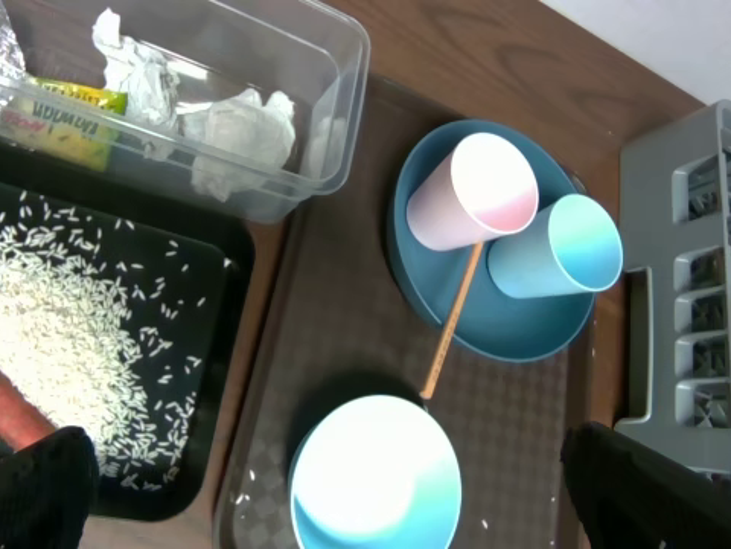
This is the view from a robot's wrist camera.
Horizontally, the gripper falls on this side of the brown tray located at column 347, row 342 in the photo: left
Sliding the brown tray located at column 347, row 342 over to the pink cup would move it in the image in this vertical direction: up.
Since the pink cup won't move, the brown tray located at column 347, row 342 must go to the right in the image to meet it.
